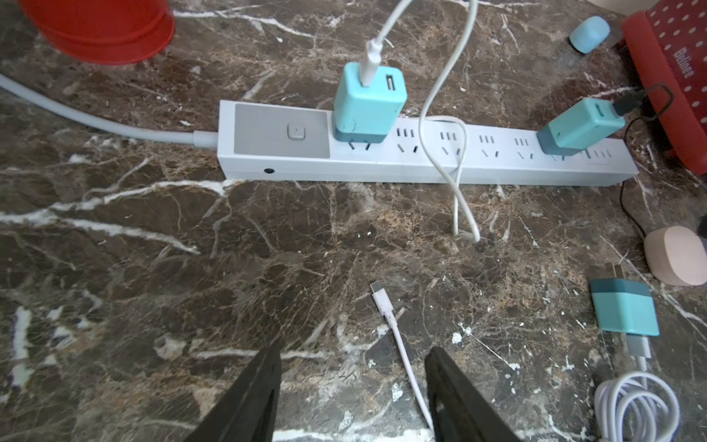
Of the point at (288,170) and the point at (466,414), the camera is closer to the point at (466,414).
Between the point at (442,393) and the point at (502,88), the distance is 34.9 centimetres.
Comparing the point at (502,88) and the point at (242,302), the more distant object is the point at (502,88).
